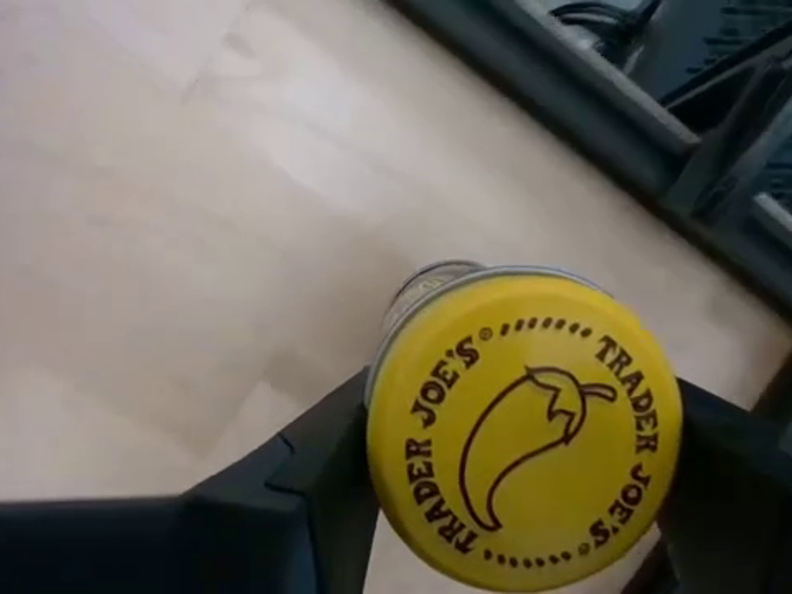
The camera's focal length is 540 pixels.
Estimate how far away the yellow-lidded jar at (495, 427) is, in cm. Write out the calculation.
Actual span ≈ 4.7 cm
Opposite edges: (368, 418), (679, 440)
Apparent span = √((679 − 368)² + (440 − 418)²) = 312 px
Depth = focal length × actual span / apparent span = 540 × 4.7 / 312 = 8.1 cm
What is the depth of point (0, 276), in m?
0.163
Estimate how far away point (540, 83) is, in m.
0.166
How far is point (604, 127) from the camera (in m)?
0.169
